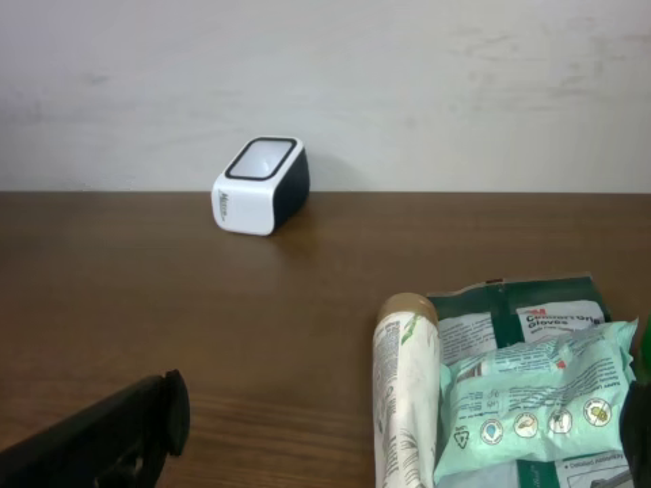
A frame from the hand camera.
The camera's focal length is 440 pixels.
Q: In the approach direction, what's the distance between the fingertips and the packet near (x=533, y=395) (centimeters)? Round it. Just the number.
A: 11
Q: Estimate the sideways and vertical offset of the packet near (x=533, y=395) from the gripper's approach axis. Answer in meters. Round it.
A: 0.08 right and 0.10 down
